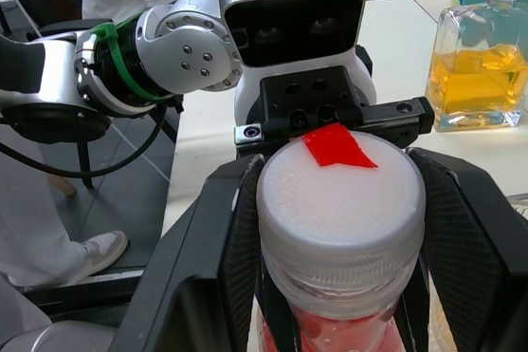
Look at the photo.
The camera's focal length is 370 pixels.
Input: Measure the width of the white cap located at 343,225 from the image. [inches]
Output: roughly 1.4 in
